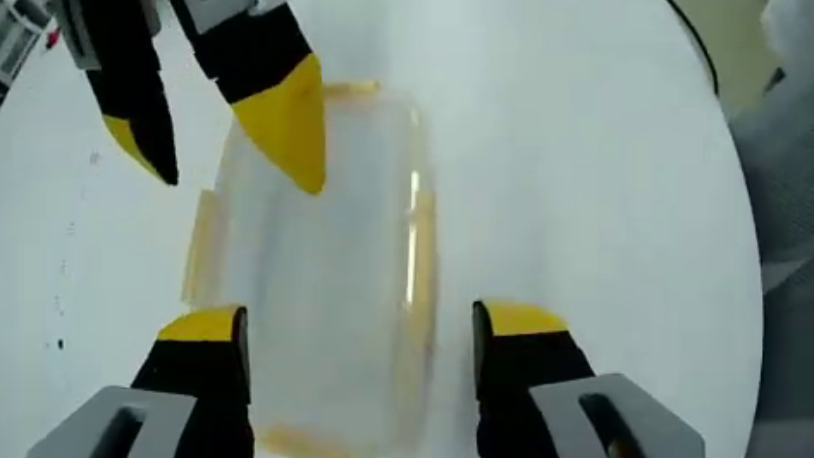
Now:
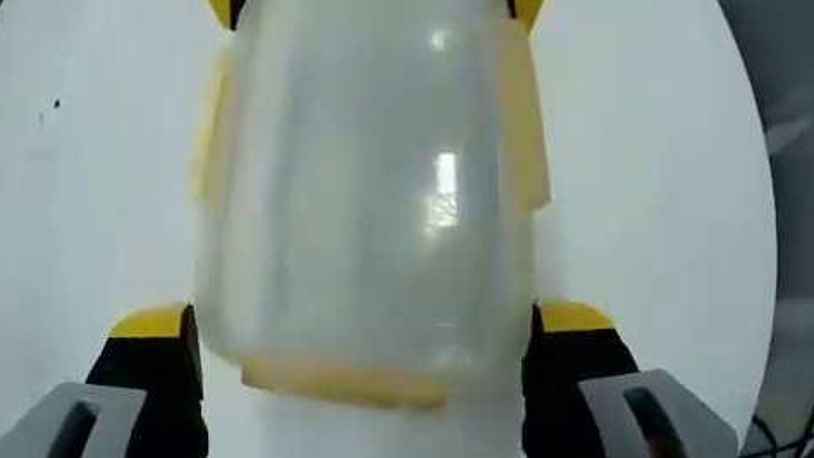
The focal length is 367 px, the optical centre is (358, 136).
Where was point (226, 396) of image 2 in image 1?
out of view
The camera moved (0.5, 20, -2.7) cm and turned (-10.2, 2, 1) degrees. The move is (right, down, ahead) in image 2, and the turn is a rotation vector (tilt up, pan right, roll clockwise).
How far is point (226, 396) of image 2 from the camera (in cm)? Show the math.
Match in image 1: out of view, so can't triangulate
Depth by eye ≈ 15.6 cm
